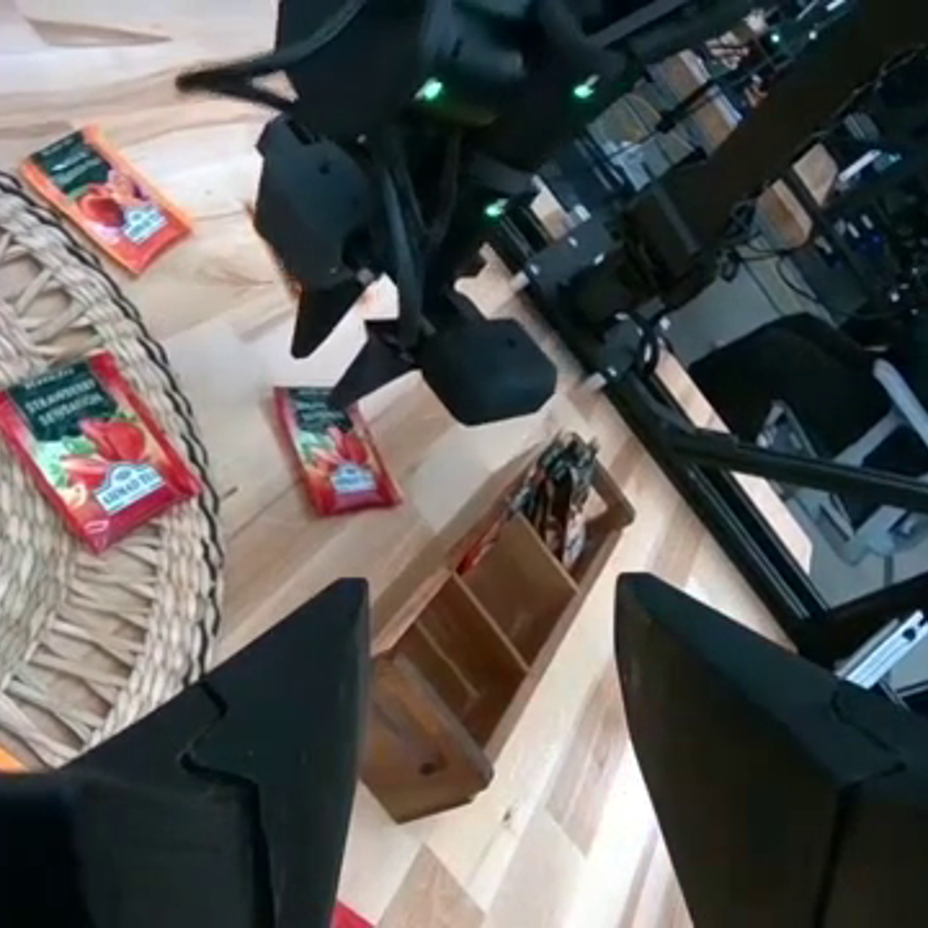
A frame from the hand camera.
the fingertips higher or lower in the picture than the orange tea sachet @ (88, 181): lower
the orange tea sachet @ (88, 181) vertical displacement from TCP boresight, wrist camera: up by 0.05 meters
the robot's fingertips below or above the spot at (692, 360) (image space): below
